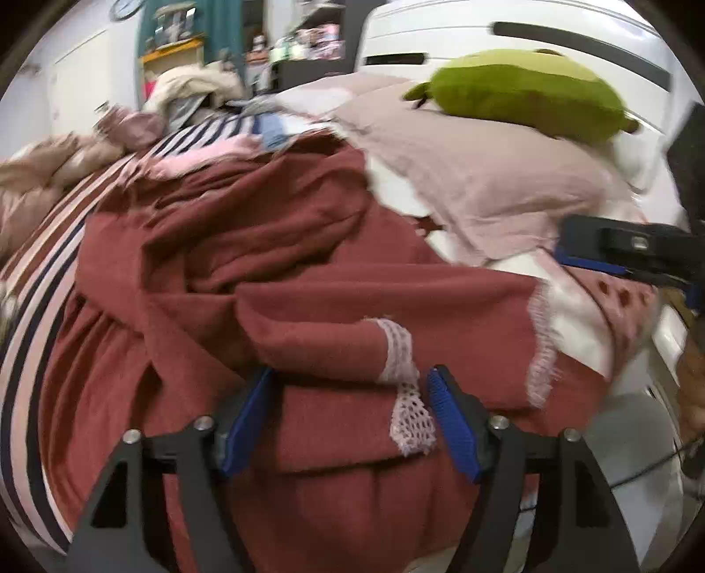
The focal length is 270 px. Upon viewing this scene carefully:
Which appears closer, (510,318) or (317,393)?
(317,393)

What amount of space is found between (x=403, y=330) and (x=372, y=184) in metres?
0.251

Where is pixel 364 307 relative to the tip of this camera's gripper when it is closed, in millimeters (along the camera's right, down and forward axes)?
(7, -30, 5)

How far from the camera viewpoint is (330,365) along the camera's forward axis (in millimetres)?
109

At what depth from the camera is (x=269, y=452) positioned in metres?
0.094

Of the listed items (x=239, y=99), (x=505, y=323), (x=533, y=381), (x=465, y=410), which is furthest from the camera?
(x=239, y=99)

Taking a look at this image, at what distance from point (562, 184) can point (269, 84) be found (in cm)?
178.7

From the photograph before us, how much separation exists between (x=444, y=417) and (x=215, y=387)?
0.093m

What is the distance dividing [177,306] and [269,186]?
0.346 ft

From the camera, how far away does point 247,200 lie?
164 millimetres

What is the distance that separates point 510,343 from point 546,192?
0.212m

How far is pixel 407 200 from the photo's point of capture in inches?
11.22

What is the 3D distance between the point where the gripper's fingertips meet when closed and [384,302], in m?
0.037

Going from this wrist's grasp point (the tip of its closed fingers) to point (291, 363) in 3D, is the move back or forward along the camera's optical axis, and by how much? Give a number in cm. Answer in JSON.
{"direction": "back", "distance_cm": 2.3}

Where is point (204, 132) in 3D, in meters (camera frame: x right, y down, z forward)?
(-0.540, -0.611, 0.747)

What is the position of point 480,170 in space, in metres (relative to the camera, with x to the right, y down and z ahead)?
(0.130, -0.128, 0.228)

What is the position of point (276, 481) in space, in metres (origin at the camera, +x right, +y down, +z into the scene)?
(-0.031, 0.076, 0.090)

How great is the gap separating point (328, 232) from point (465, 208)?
0.131m

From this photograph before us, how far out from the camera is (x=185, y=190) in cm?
29.4

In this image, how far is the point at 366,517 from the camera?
0.082m

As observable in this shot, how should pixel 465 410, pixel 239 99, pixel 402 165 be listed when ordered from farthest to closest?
pixel 239 99
pixel 402 165
pixel 465 410

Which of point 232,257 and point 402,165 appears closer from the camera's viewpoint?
point 232,257

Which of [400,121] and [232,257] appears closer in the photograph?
[232,257]

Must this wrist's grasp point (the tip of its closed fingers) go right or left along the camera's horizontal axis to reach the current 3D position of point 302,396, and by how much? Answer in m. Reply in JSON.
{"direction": "left", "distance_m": 0.021}

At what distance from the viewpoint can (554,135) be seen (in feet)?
0.810

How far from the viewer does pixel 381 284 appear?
0.458 feet

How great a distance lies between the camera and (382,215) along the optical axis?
0.234 metres
